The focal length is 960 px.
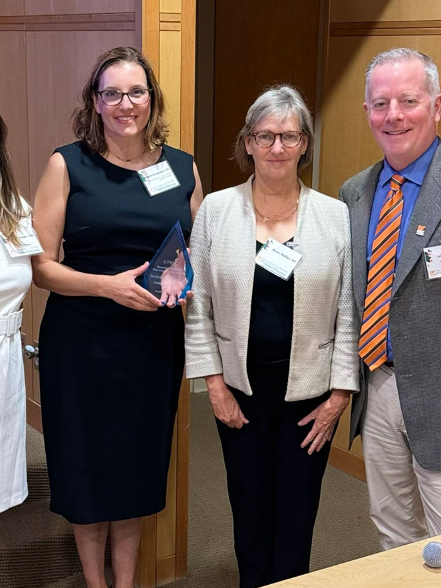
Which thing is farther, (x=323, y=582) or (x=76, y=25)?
(x=76, y=25)

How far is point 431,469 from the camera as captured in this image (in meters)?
2.59

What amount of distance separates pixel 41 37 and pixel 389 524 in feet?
7.00

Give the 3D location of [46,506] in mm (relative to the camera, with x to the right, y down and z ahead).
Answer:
(-667, 812, 3659)

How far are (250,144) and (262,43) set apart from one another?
2780 millimetres

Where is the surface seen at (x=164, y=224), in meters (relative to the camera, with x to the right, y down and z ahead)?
(-0.16, -0.20, 2.80)

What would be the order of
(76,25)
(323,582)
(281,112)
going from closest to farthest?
(323,582)
(281,112)
(76,25)

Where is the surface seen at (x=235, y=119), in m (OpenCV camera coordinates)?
(0.09, -1.02, 5.60)

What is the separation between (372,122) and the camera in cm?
253

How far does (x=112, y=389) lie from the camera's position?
2.91 meters

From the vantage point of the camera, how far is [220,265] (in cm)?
265

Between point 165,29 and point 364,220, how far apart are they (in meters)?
0.94

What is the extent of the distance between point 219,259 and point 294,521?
0.83 meters

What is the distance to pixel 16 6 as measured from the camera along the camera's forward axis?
12.2ft

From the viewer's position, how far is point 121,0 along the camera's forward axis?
3.10 meters

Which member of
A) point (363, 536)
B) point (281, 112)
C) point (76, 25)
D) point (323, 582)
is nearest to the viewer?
point (323, 582)

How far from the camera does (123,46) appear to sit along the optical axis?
2997mm

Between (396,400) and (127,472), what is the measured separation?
90cm

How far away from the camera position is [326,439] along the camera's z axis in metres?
2.79

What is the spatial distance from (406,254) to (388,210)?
0.16 metres

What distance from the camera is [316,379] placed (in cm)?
270

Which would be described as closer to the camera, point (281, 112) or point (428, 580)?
point (428, 580)
